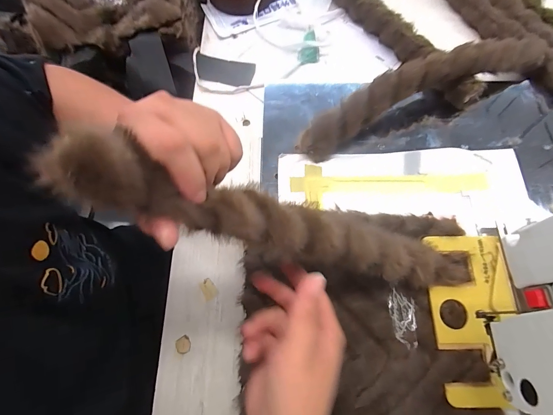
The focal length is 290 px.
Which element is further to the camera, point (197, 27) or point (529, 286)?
point (197, 27)

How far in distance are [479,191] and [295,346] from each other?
1.104 feet

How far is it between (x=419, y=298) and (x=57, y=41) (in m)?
0.622

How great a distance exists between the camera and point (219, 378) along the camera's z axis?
32.7 cm

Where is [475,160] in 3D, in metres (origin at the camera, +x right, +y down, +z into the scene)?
(0.280, -0.066, 0.399)

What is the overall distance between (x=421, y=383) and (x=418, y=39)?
485mm

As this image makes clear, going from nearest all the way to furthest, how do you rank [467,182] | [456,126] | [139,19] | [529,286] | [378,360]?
[529,286], [378,360], [467,182], [456,126], [139,19]

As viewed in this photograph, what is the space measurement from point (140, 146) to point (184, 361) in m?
0.273

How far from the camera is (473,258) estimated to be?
33.6 centimetres

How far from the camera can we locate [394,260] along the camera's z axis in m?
0.286

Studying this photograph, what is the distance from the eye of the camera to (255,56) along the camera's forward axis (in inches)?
20.47

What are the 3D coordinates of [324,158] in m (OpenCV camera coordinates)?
(0.069, -0.067, 0.408)

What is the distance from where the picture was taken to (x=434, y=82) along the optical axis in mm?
396

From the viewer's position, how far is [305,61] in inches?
19.87

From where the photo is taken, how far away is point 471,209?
14.65 inches

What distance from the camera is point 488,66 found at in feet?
1.334

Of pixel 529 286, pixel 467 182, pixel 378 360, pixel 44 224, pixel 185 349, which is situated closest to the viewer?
pixel 529 286

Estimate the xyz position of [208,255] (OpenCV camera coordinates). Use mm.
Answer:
(-89, 65, 389)

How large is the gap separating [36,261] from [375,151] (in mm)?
392

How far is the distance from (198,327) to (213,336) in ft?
0.070

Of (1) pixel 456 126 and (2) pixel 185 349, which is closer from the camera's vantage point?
(2) pixel 185 349

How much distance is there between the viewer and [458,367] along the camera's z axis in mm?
295

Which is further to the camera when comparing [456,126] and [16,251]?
[456,126]
